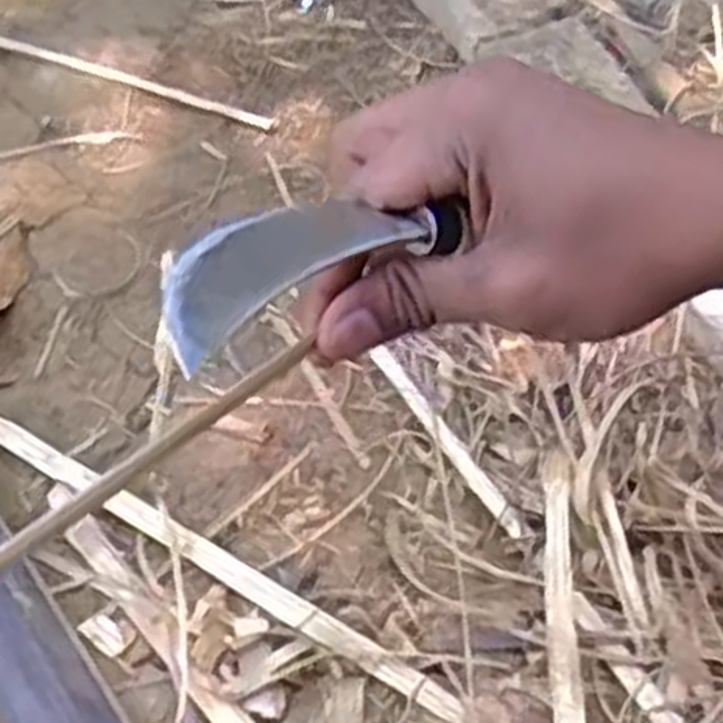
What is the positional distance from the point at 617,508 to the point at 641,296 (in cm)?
47.6

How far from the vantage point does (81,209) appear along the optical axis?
1.140 meters

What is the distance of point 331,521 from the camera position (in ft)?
2.783

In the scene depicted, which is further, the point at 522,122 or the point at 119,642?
the point at 119,642

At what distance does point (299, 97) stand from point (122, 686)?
61.8 centimetres

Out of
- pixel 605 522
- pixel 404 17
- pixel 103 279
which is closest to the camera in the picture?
pixel 605 522

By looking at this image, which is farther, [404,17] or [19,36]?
[19,36]

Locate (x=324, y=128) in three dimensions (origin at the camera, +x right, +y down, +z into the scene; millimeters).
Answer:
(-36, -233, 1147)

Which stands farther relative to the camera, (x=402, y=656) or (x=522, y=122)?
(x=402, y=656)

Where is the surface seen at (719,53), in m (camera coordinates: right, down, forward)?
(0.335, -0.288, 1.037)

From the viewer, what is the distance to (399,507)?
0.843 metres

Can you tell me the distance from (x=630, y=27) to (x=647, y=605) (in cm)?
59.9

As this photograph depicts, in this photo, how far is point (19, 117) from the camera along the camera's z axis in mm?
1239

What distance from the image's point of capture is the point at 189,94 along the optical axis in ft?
3.989

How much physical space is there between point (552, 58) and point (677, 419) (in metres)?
0.426

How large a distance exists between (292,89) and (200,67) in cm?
13.0

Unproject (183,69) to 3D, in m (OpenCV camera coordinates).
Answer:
(-0.191, -0.316, 1.249)

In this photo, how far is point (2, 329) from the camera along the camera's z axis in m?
1.052

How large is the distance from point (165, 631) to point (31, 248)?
18.22 inches

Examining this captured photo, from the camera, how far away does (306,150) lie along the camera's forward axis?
1129mm

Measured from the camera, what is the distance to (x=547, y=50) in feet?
3.464

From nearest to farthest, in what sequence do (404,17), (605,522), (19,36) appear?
1. (605,522)
2. (404,17)
3. (19,36)

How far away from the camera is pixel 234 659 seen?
780mm
